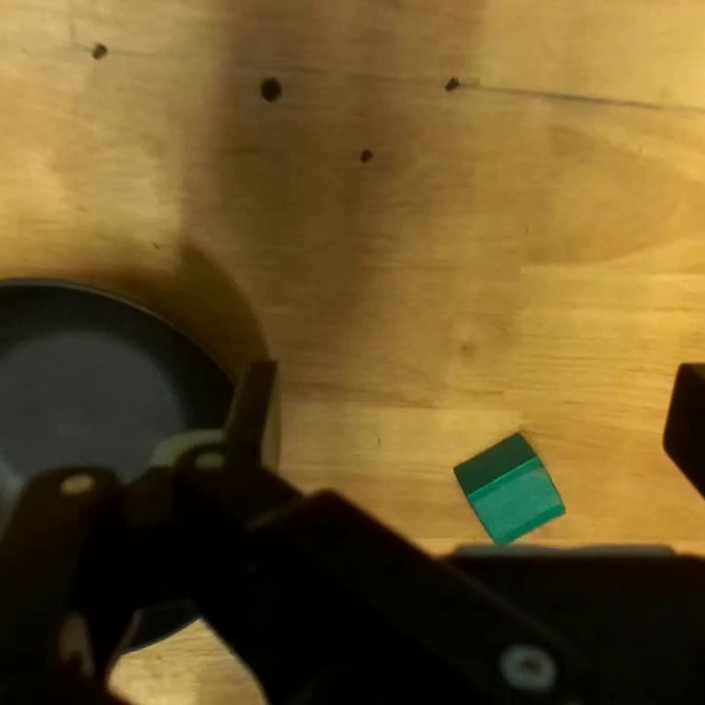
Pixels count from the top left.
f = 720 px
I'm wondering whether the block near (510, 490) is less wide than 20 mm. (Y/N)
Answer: N
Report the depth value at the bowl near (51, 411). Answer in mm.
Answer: Around 331 mm
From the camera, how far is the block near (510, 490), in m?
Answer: Around 0.356 m
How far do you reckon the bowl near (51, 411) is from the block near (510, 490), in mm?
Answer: Around 222 mm
